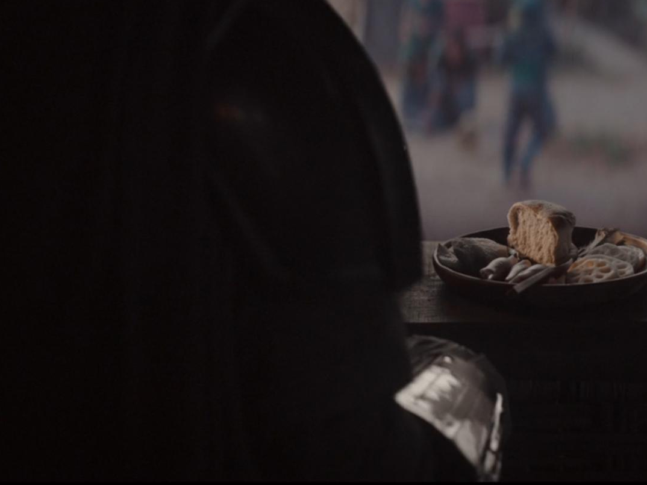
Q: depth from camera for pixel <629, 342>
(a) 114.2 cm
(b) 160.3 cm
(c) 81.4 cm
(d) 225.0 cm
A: (a) 114.2 cm
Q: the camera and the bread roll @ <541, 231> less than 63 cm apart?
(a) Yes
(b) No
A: (b) No
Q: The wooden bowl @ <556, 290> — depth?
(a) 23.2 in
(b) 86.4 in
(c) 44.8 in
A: (c) 44.8 in
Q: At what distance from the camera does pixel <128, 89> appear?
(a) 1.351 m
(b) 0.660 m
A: (b) 0.660 m
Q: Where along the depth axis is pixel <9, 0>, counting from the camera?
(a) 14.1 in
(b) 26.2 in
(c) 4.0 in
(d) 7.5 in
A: (b) 26.2 in
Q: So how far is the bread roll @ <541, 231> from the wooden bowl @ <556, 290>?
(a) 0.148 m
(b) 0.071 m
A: (a) 0.148 m
